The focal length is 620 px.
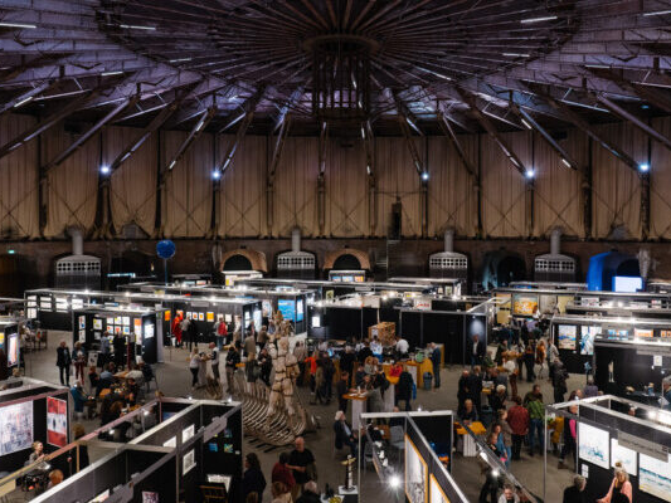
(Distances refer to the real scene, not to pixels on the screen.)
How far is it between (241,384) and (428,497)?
25.1 feet

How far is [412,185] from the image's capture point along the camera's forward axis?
1590 inches

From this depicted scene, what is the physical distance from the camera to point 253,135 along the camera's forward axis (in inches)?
1581

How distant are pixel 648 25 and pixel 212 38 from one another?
12775mm

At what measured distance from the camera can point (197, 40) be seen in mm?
19915

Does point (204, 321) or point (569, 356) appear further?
point (204, 321)

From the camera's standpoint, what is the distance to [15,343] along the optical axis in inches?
746

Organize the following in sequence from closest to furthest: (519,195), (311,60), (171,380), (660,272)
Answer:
(171,380) < (311,60) < (660,272) < (519,195)

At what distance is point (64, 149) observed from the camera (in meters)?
34.5

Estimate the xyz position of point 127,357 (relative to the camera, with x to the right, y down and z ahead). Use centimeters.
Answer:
(-664, 340, 1990)

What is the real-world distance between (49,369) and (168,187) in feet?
64.7

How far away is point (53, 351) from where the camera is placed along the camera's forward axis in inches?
901

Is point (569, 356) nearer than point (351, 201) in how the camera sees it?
Yes

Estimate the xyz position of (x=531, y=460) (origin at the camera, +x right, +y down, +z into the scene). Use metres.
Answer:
(3.93, 4.20, 12.33)

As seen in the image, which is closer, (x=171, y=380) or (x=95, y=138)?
(x=171, y=380)

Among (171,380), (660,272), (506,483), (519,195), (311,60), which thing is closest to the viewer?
(506,483)

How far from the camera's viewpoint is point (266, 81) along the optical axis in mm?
26909

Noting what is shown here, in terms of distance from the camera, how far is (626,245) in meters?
33.4

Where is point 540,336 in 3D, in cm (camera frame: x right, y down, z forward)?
(770, 319, 2310)

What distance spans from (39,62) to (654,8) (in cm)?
1902

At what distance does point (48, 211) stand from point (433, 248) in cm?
2283

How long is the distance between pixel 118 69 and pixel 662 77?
2010 centimetres

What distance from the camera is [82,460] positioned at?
31.4 ft
